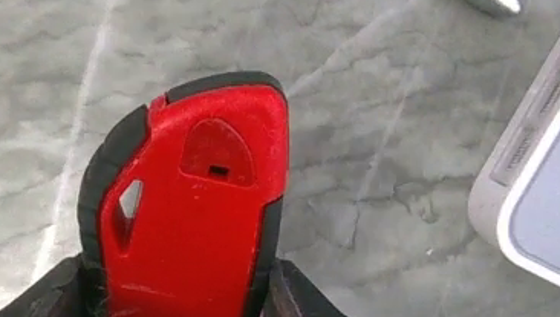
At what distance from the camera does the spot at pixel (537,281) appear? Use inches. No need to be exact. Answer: Depth: 7 in.
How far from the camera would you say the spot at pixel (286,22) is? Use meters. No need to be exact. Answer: Somewhere near 0.16 m.
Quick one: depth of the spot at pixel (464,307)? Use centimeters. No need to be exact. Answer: Close to 18 cm.
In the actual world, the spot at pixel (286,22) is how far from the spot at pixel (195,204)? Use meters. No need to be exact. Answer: My estimate is 0.06 m.
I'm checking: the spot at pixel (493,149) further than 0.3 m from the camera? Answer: nope
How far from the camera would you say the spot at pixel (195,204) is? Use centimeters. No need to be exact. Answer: I'd say 12 cm.
